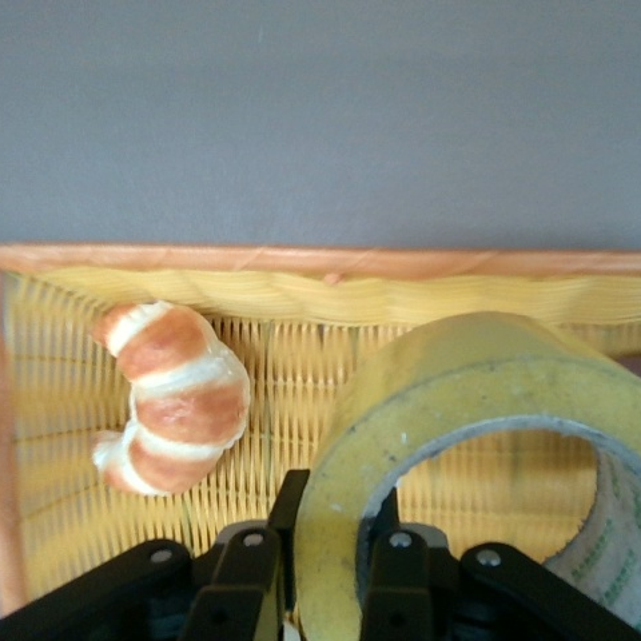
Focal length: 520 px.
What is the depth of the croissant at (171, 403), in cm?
25.2
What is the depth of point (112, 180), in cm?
27.7
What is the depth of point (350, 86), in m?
0.26
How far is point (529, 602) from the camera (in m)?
0.10
